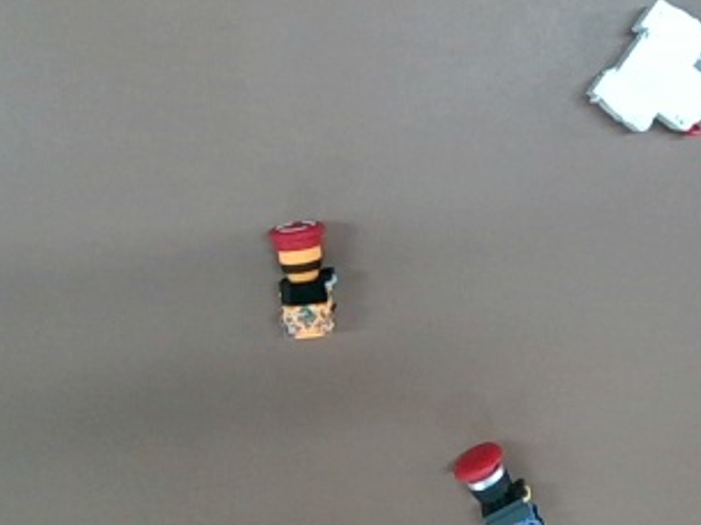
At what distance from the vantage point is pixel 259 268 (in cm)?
64.3

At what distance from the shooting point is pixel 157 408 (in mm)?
670

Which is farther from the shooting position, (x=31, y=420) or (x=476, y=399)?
(x=31, y=420)

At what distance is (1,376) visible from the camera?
0.680m

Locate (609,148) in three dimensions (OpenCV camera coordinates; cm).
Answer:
(17.9, -7.9, 59.9)

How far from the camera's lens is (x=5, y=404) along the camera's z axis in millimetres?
683

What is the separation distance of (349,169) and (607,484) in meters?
0.295

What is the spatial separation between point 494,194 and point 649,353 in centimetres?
15.9

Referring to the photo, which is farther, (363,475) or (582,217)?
(363,475)

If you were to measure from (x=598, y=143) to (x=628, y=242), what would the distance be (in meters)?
0.073

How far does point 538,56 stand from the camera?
0.596m

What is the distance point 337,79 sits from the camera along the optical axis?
2.017ft

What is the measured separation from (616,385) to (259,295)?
26.3 cm

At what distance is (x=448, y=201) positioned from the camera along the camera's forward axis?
619 millimetres

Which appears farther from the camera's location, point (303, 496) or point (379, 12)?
point (303, 496)

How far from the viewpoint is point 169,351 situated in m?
0.661

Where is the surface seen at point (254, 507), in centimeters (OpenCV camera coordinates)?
(-6.9, 18.2, 67.4)

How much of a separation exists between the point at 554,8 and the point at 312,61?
0.553ft

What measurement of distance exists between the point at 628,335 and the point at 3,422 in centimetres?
46.0

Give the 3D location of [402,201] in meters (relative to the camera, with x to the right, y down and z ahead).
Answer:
(0.037, -0.043, 0.623)

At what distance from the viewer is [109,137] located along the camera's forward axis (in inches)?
25.23
